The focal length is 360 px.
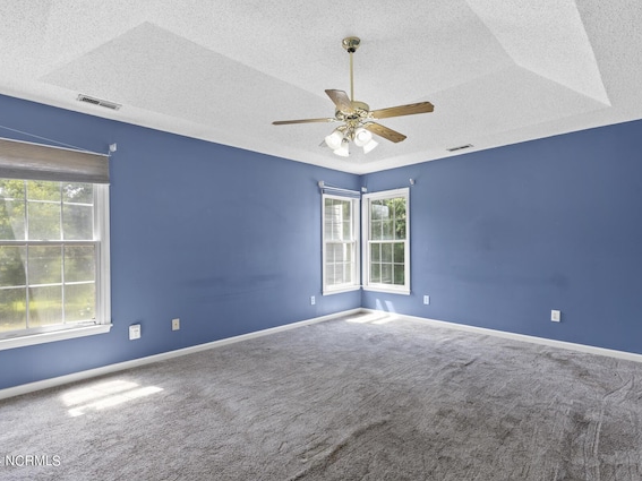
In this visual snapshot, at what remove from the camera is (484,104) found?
339 cm

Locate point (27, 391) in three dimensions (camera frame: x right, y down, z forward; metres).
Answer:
(-2.40, 1.24, 2.99)

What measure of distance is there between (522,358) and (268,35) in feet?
12.3

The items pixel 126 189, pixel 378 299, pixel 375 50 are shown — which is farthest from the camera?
pixel 378 299

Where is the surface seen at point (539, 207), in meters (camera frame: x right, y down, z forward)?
(2.58, -0.39, 4.26)

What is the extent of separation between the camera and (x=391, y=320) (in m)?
5.47

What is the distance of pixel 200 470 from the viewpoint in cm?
196

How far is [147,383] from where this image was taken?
125 inches

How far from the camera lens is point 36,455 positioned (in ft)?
6.93

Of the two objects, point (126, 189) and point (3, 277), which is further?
point (126, 189)

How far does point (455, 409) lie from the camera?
8.65ft

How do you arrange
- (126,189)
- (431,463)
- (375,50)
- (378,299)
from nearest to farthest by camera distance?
(431,463) → (375,50) → (126,189) → (378,299)

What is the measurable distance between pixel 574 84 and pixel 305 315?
4.05 metres

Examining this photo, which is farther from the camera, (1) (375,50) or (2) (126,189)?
(2) (126,189)

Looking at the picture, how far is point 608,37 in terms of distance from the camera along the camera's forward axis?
83.4 inches

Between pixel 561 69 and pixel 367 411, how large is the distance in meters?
2.89

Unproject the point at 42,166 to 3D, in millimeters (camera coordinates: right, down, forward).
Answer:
(-2350, -620, 3074)

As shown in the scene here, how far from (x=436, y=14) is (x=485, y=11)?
0.89 feet

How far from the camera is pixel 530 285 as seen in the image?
434 cm

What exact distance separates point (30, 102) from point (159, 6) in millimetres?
1793

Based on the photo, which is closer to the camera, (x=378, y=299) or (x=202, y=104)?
(x=202, y=104)

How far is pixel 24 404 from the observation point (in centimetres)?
276

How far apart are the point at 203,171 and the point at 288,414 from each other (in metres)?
2.82
